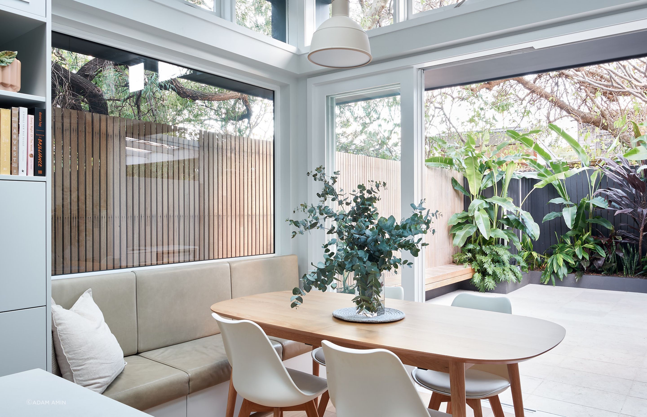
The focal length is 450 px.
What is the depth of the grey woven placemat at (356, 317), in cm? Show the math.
Edge pixels: (332, 314), (405, 315)
Actual size: about 36.4 cm
Size in pixels = sqrt((405 - 332)^2 + (315 - 314)^2) = 73 px
Distance from the camera = focal length * actual size / size in pixels = 450 * 36.4 / 73 = 224.4 cm
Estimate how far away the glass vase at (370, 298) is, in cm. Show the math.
Edge pixels: (370, 273), (370, 317)
Actual size: about 21.5 cm
Size in pixels = 317 - 273 = 44 px
Distance from the camera = focal length * actual size / size in pixels = 450 * 21.5 / 44 = 219.9 cm
